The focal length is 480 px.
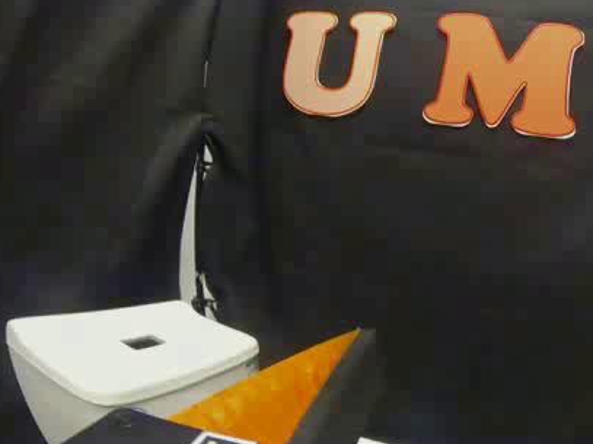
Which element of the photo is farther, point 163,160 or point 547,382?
point 163,160

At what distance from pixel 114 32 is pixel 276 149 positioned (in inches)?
22.68

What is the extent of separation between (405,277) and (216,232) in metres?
0.588

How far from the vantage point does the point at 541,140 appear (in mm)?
953

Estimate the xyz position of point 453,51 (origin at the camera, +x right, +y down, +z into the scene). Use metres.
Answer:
(0.362, -0.472, 1.036)

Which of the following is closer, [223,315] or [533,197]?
[533,197]

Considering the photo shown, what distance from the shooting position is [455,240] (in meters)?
1.074

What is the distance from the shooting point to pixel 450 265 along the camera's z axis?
1086 millimetres

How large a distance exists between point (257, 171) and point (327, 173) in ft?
0.734

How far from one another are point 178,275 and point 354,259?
1.980 feet

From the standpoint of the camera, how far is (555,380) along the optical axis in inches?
38.86

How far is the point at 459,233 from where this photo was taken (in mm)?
1067

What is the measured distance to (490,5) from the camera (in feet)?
3.243

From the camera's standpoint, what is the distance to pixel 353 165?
3.910ft

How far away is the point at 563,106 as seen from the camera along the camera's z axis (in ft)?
3.007

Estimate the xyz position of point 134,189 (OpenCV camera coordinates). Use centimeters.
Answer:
(-46.4, -7.9, 129.7)
